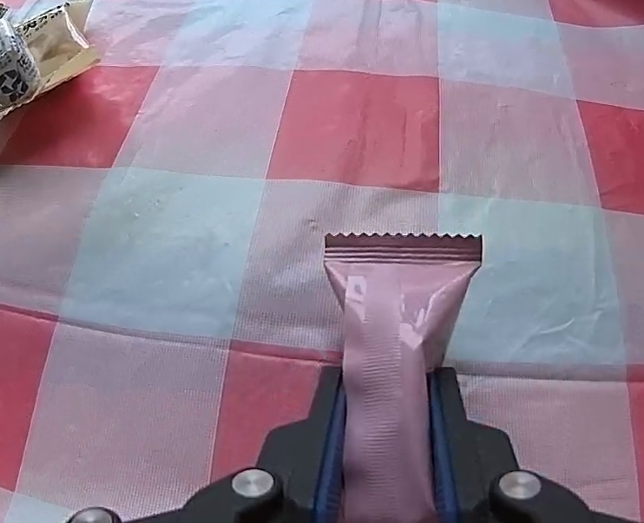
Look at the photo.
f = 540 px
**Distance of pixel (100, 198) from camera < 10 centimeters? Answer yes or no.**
No

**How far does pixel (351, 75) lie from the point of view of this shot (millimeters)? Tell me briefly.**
Pixel (351, 75) has a depth from the camera of 196 millimeters.

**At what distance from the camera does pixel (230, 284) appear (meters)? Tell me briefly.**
The camera sees pixel (230, 284) at a depth of 0.15 meters.

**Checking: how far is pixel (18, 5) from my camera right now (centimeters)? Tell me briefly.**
Relative to the camera, pixel (18, 5) sits at a depth of 24 centimeters.

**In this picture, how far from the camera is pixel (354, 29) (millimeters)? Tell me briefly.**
The camera sees pixel (354, 29) at a depth of 211 millimeters.

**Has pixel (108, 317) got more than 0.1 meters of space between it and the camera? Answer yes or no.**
Yes

